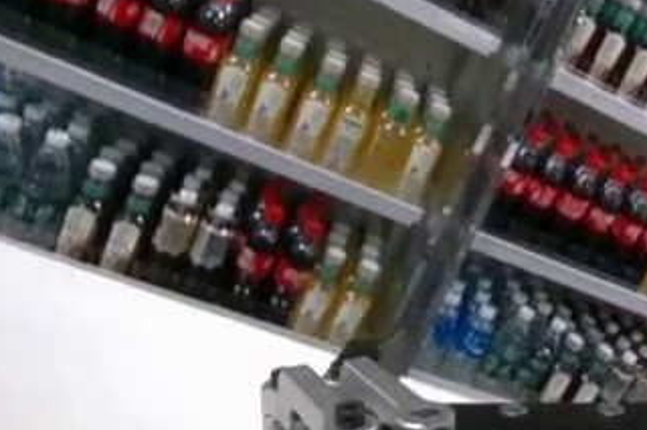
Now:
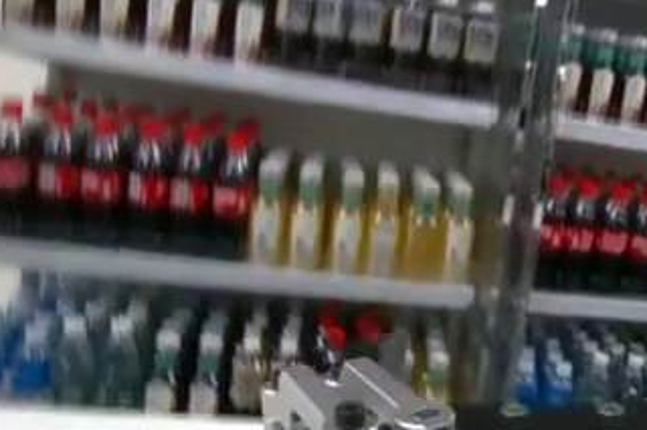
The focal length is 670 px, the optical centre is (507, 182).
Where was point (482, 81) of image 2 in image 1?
[493, 6]
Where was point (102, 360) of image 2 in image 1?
[29, 165]
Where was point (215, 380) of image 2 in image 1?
[142, 220]
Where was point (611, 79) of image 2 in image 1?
[622, 46]
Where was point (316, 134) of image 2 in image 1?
[310, 5]
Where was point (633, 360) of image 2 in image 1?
[557, 323]
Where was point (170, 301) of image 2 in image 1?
[117, 127]
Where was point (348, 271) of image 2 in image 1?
[304, 154]
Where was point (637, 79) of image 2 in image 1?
out of view
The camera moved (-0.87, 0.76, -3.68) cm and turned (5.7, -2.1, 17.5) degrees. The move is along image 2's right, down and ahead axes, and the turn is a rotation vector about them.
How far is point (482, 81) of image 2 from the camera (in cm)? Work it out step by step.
In image 1: (493, 6)
Lens distortion: small
Corrected for the turn = (493, 6) rotated by (-5.7, 2.1, -17.5) degrees = (476, 83)
Shift in x = 476 - 482 = -6 px, too small to triangulate
Depth ≈ 133.8 cm
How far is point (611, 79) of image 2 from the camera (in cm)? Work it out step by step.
In image 1: (622, 46)
Lens distortion: small
Corrected for the turn = (622, 46) rotated by (-5.7, 2.1, -17.5) degrees = (609, 81)
Shift in x = 609 - 611 = -2 px, too small to triangulate
Depth ≈ 138.9 cm
